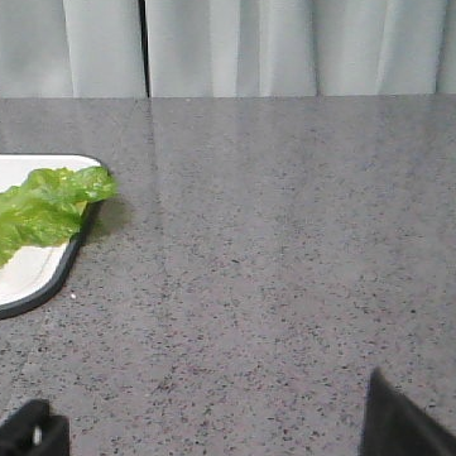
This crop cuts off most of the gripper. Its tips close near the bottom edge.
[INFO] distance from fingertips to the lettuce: 39.3 cm.
